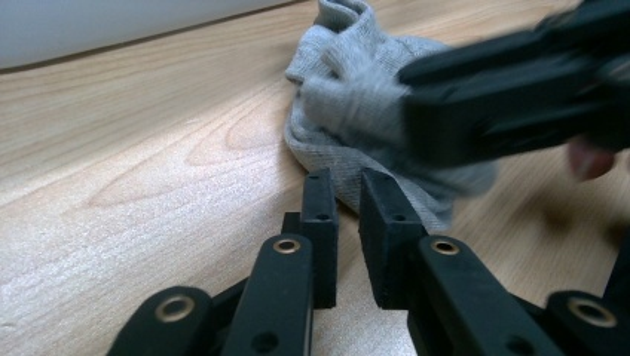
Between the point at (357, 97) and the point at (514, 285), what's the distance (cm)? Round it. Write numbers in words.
Ten centimetres

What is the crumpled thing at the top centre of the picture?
A grey piece of fabric

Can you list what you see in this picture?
I see a crumpled grey cloth, black gripper parts, a wooden surface, a pale smooth object at the edge and a bit of what looks like a fingertip.

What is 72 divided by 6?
It's 12

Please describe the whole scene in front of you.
My black gripper's jaws reach in from the bottom over a light wood-grain surface, with a bunched-up piece of grey fabric just beyond them. Another black gripper-like part comes in blurred from the right, in front of the fabric. A smooth, pale object runs along the top left.

